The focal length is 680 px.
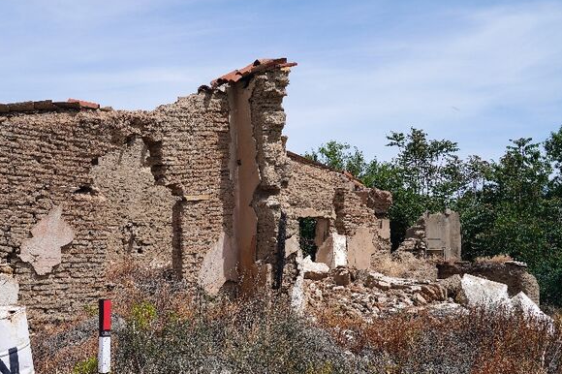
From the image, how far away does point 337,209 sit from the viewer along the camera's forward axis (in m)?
18.2

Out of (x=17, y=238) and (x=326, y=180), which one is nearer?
(x=17, y=238)

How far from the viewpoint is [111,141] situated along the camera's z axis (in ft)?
31.7

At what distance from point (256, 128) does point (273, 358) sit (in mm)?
4005

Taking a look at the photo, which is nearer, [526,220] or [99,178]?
[99,178]

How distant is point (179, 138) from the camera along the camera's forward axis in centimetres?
1002

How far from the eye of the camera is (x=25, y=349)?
6.36m

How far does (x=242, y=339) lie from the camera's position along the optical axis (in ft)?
26.0

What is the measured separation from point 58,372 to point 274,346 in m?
2.42

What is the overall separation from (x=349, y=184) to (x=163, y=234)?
5830 mm

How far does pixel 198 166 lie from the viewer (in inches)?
401

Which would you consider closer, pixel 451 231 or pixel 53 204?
pixel 53 204

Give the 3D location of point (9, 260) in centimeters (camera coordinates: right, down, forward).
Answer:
(-359, 96, 877)

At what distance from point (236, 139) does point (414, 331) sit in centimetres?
393

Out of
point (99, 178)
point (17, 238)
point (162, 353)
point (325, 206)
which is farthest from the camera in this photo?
point (325, 206)

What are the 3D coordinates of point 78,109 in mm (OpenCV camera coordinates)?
(-2835, -1097, 9490)

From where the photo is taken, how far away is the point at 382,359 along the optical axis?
817 centimetres

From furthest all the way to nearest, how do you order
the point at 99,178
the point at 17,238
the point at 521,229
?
1. the point at 521,229
2. the point at 99,178
3. the point at 17,238

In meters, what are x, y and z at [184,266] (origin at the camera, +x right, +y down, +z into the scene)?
(-1.41, 1.17, 9.90)

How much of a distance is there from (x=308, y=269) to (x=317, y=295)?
1.66m

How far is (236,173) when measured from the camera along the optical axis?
10629 mm

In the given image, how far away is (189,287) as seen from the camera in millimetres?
9849

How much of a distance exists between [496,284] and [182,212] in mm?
6768
